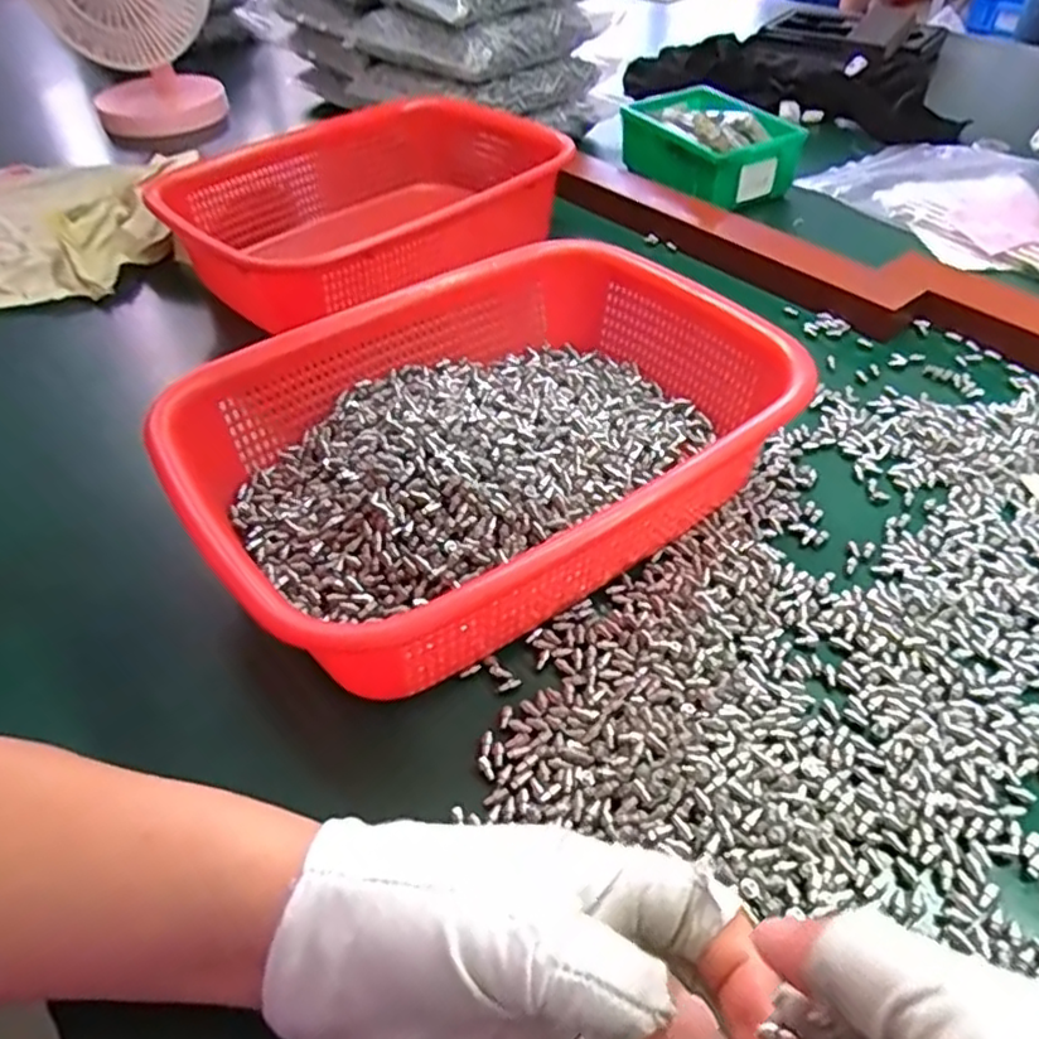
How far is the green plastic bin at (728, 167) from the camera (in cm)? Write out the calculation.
Edge pixels: (620, 110), (793, 180)
True size ~ 16.9 cm
Size in pixels = sqrt((793 - 620)**2 + (180 - 110)**2) = 187 px
Focal length ~ 760 px
Depth = focal length * true size / size in pixels = 760 * 16.9 / 187 = 68.7 cm
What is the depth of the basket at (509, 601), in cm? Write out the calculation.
Edge pixels: (243, 606), (759, 315)
True size ~ 30.0 cm
Size in pixels = sqrt((759 - 243)**2 + (606 - 315)**2) = 592 px
Depth = focal length * true size / size in pixels = 760 * 30.0 / 592 = 38.5 cm
